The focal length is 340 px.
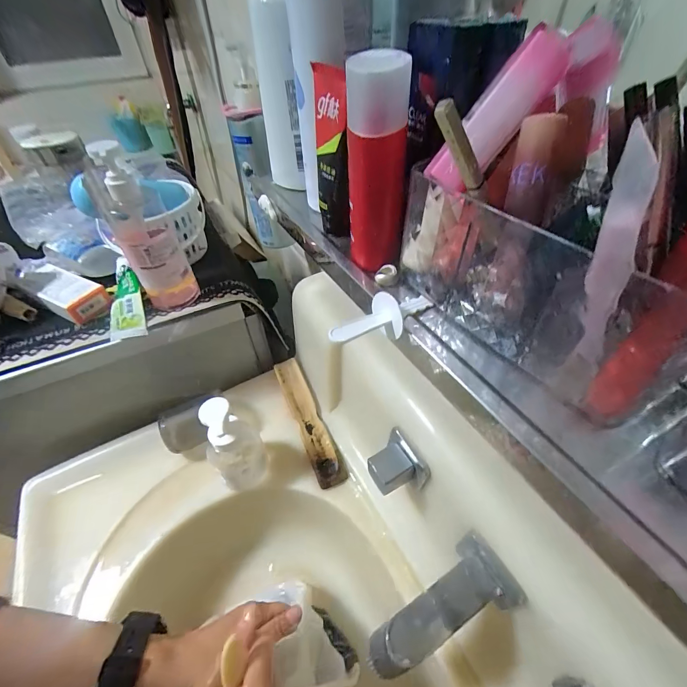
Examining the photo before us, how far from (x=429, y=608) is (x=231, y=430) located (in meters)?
0.270

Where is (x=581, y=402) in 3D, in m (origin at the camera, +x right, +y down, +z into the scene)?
(0.113, 0.028, 0.162)

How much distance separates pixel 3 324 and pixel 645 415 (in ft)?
2.182

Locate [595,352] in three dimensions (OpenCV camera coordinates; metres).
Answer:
(0.109, 0.004, 0.149)

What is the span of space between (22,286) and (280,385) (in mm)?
383

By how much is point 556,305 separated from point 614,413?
5.8 centimetres

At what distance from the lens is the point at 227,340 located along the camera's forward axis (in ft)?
1.716

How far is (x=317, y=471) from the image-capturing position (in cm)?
47.9

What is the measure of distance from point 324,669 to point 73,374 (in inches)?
18.98

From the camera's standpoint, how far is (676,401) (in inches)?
5.47

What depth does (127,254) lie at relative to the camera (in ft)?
1.376

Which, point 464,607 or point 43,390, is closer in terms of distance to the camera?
point 464,607

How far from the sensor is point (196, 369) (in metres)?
0.536

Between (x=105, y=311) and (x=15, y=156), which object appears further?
(x=15, y=156)

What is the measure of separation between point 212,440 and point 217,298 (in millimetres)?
193

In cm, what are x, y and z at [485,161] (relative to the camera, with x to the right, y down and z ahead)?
(7.3, -9.3, 17.6)

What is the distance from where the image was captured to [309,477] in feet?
1.586

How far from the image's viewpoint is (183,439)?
50.2 centimetres

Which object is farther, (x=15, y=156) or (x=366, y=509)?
(x=15, y=156)

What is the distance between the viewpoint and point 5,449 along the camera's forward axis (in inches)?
18.89

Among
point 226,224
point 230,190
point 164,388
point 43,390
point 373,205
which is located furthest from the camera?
point 230,190

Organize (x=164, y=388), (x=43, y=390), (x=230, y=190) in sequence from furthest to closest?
(x=230, y=190) → (x=164, y=388) → (x=43, y=390)

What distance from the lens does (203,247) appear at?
1.827 ft
